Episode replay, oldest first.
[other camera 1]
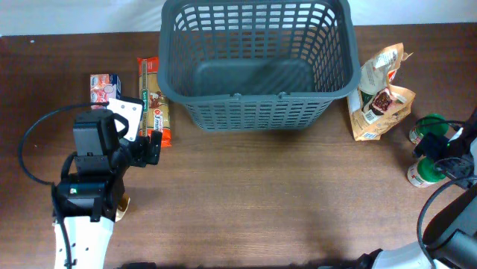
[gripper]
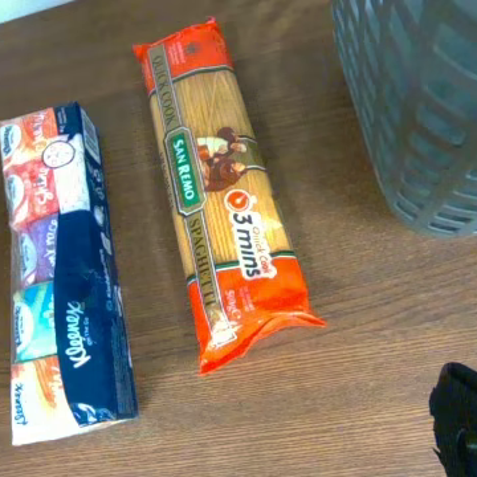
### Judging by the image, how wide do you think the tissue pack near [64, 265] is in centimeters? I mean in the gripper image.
Approx. 7.6 centimetres

